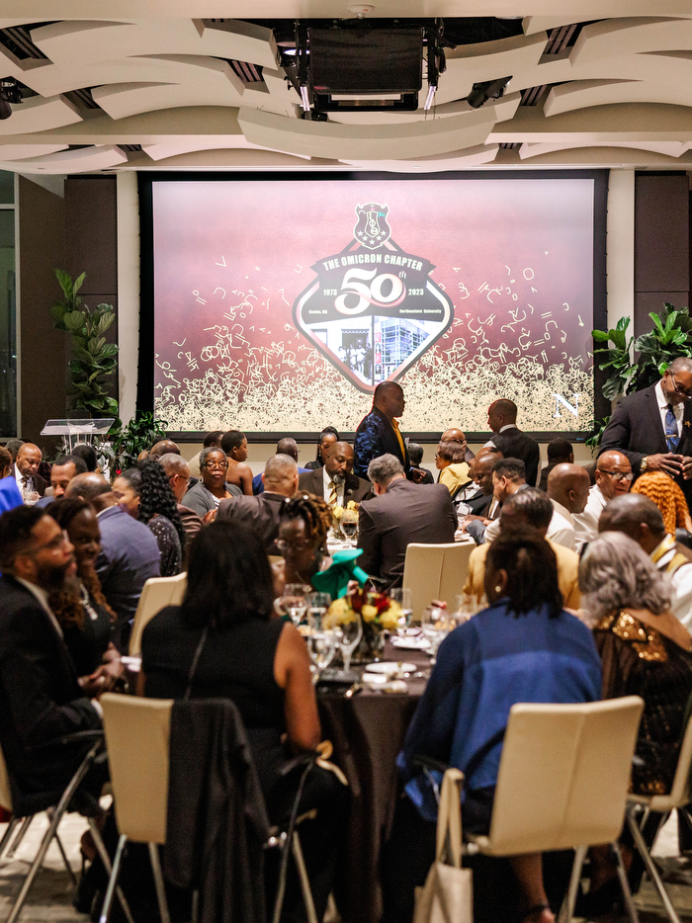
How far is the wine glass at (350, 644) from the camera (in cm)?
357.4
